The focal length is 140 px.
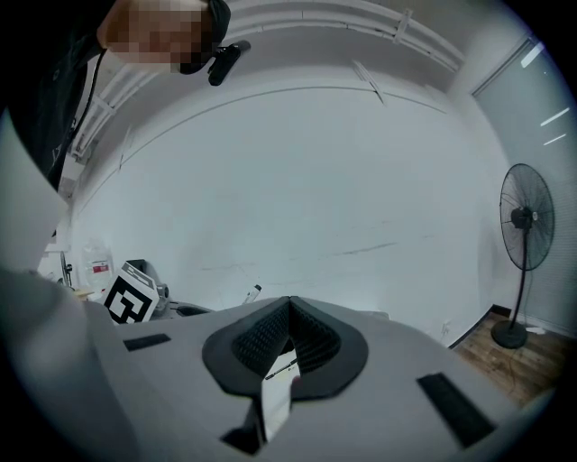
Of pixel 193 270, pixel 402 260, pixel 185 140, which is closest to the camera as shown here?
pixel 402 260

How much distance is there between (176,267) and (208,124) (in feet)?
3.125

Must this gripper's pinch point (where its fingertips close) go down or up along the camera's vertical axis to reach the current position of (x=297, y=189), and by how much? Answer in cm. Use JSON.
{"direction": "up", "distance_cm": 24.4}

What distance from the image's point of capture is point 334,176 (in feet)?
2.086

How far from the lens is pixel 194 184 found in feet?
2.231

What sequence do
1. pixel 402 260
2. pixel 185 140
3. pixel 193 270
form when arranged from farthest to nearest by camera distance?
pixel 185 140
pixel 193 270
pixel 402 260

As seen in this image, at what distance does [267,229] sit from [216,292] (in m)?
0.436

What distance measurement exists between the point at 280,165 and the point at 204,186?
0.446 metres

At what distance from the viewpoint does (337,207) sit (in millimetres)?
624

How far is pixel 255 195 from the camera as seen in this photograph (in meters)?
0.652

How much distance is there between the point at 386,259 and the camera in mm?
591

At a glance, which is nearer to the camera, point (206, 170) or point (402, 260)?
point (402, 260)

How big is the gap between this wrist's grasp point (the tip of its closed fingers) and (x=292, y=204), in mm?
559

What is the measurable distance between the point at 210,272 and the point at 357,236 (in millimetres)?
766

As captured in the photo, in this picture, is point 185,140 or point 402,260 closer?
point 402,260

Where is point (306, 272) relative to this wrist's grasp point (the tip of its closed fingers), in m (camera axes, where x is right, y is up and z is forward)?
(0.083, -0.149, 0.505)

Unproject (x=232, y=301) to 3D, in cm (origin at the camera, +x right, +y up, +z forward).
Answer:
(-30.2, -37.3, 62.1)

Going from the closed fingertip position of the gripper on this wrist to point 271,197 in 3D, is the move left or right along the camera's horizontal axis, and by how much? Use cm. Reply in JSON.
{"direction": "left", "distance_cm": 8.5}

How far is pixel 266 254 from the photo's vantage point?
628 mm

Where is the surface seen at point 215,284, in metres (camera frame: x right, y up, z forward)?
(-0.398, -0.291, 0.633)

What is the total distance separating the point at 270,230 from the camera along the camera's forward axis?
635mm

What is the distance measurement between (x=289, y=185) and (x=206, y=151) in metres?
0.587

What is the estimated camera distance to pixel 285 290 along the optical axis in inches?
24.06

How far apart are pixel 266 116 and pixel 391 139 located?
0.785 metres

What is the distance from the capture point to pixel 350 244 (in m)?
0.609

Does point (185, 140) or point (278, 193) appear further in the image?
point (185, 140)

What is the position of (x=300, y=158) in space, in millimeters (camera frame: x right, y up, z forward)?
(52, 366, 652)
